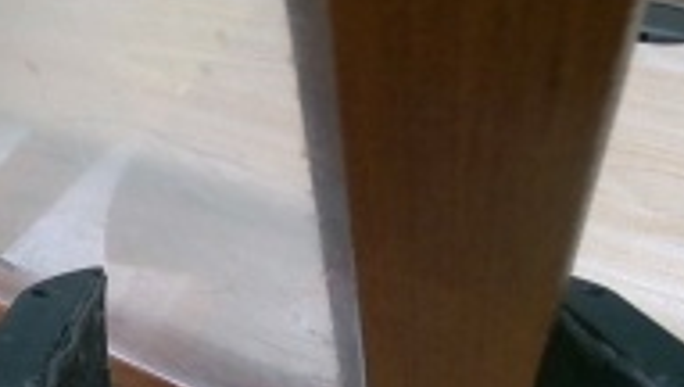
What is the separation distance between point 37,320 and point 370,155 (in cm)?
4.0

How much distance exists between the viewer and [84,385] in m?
0.076

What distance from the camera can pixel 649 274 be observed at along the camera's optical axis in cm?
21.7

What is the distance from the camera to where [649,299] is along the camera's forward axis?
211mm

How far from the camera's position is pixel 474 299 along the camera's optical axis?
6.7cm

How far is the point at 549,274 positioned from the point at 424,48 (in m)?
0.022

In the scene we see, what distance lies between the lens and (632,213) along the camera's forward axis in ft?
0.759

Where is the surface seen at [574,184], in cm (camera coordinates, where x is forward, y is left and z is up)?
(5.6, -1.6, 0.0)

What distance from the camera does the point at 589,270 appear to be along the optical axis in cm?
21.9

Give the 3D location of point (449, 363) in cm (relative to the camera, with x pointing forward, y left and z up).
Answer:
(7.4, -1.0, -1.6)

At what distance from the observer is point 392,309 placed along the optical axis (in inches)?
2.86

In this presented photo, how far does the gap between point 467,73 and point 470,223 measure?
0.045 ft

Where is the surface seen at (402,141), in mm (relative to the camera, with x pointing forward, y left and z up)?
(57, -4, 4)

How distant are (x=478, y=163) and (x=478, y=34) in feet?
0.035

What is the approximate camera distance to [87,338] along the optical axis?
0.256 ft

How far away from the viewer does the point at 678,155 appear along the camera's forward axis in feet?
0.803
